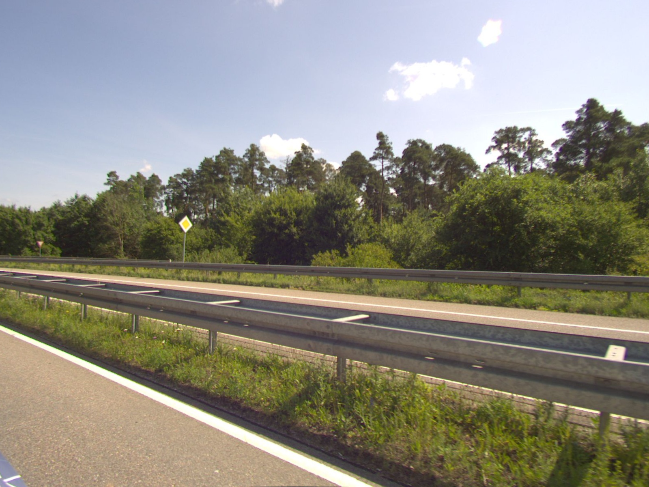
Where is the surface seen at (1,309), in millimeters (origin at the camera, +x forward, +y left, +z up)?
(9160, 7686, -1525)

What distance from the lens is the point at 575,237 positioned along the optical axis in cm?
2864

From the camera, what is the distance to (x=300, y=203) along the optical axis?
36819 millimetres

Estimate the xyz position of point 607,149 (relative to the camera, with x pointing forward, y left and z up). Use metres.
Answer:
(45.08, -30.02, 9.78)

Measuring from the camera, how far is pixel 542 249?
28.3 meters

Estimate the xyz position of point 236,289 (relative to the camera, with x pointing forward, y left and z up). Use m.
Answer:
(13.40, 2.97, -1.52)

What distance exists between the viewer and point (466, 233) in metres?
29.6

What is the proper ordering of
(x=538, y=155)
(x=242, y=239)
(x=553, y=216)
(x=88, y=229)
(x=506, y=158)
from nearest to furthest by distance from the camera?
(x=553, y=216) < (x=242, y=239) < (x=506, y=158) < (x=538, y=155) < (x=88, y=229)

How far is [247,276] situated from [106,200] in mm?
58838

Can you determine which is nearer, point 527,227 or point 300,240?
point 527,227

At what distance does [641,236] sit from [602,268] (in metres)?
3.21

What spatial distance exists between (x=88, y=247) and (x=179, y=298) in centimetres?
6174

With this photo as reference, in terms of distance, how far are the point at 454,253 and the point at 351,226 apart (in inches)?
326

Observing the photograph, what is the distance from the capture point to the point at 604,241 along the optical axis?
2670cm

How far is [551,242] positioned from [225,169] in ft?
169

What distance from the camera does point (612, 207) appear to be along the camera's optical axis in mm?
27223

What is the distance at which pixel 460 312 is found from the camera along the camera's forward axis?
27.9 feet

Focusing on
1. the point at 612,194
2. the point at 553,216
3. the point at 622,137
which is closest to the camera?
the point at 553,216

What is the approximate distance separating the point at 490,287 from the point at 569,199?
2721cm

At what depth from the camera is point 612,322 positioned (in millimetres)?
7301

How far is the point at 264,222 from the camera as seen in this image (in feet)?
120

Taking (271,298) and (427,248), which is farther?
(427,248)

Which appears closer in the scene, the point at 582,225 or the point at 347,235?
the point at 582,225
